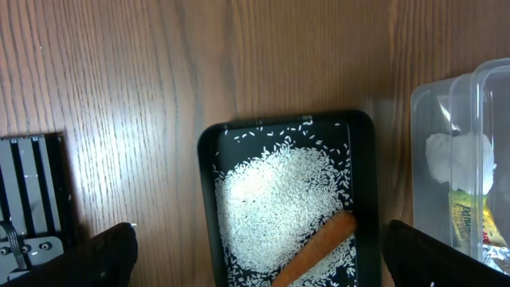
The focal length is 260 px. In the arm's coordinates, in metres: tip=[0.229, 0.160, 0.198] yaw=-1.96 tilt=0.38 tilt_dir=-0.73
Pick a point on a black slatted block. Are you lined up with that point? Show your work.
Black slatted block: at (31, 199)
Going straight down, the gripper lands at: (232, 154)
Offset right in the image ≈ -0.206 m
Offset up in the image ≈ -0.043 m
Image right, in the arm's axes = (cos(yaw), sin(yaw)) = (cos(-1.96), sin(-1.96)) = (-0.379, -0.925)
Image up, in the arm's axes = (-sin(yaw), cos(yaw)) = (0.925, -0.379)
Move = offset right · image right + offset up · image up = -0.206 · (-0.379, -0.925) + (-0.043) · (0.925, -0.379) = (0.038, 0.207) m
Goal = tip + move = (0.229, 0.160) + (0.038, 0.207) = (0.267, 0.367) m
Distance to move = √(0.038² + 0.207²) = 0.210 m
Lined up (within 0.02 m)? 0.210 ≥ 0.02, so no
